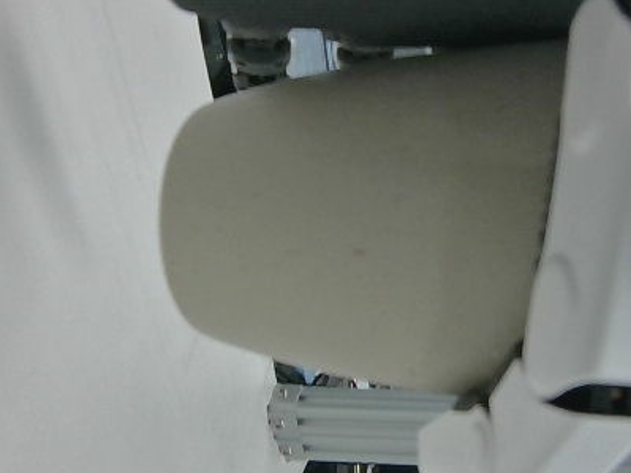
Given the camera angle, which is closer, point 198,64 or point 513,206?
point 513,206

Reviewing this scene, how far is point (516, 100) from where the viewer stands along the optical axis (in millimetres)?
107

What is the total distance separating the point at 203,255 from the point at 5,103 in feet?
0.727

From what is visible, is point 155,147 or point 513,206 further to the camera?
point 155,147

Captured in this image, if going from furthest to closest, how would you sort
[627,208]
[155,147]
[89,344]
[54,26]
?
1. [155,147]
2. [89,344]
3. [54,26]
4. [627,208]

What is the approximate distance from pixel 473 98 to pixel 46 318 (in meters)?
0.280

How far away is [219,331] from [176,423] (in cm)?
35.0

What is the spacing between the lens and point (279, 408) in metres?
0.638

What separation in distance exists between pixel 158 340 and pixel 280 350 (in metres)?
0.328

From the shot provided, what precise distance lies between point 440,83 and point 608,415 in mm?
56

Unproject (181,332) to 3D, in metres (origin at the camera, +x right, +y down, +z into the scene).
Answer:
(-0.085, 0.061, 0.475)

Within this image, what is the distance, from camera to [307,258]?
0.120 meters

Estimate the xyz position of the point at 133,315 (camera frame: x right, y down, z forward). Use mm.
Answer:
(-101, 44, 418)

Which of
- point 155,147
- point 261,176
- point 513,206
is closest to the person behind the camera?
point 513,206

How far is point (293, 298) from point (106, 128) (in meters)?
0.295

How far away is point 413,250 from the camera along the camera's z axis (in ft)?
0.363

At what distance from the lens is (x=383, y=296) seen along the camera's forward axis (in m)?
0.114

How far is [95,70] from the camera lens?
382 mm

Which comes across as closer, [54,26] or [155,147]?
[54,26]

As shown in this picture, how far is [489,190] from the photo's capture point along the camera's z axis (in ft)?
0.347

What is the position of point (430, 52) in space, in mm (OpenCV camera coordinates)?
(20, -31, 123)

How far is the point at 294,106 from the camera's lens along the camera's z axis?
5.10 inches

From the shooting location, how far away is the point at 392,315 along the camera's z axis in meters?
0.114
